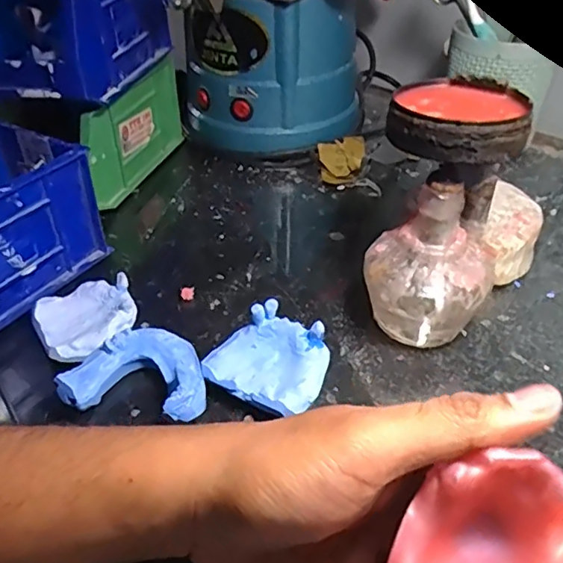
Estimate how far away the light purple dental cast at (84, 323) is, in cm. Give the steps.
Endpoints: (38, 337), (134, 303)
True size ≈ 6.4 cm
Size in pixels = √((134 − 38)² + (337 − 303)²) = 102 px
Focal length ≈ 570 px
Distance = focal length × true size / size in pixels = 570 × 6.4 / 102 = 35.8 cm
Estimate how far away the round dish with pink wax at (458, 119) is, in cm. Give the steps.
Endpoints: (386, 116), (531, 123)
True size ≈ 7.8 cm
Size in pixels = √((531 − 386)² + (123 − 116)²) = 145 px
Distance = focal length × true size / size in pixels = 570 × 7.8 / 145 = 30.7 cm
